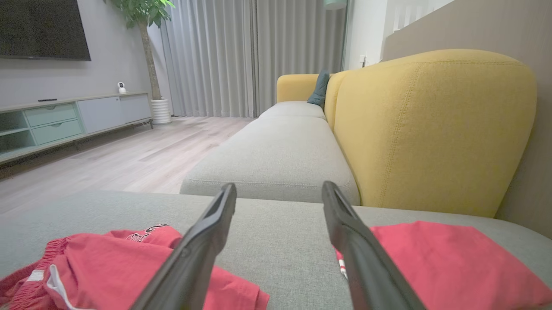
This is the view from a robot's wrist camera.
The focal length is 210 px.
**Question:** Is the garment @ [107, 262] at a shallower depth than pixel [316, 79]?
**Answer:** yes

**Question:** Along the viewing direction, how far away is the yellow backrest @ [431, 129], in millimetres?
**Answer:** approx. 444 mm

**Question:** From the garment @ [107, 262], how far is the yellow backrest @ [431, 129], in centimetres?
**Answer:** approx. 59.3 cm

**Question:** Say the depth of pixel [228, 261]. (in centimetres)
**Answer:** approx. 28.7 cm

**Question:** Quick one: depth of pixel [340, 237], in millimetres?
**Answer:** approx. 82 mm

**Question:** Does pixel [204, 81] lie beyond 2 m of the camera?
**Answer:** yes

